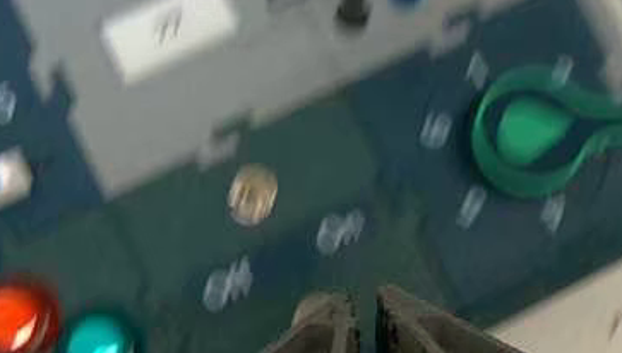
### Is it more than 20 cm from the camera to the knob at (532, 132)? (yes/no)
Yes

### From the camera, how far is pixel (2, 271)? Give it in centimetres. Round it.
Roughly 28 cm

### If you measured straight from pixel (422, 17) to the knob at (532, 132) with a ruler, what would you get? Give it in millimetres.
Roughly 63 mm

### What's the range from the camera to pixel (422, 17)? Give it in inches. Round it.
Roughly 11 in

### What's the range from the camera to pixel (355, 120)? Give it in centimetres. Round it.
Roughly 28 cm

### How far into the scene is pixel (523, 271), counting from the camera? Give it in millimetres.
Roughly 279 mm

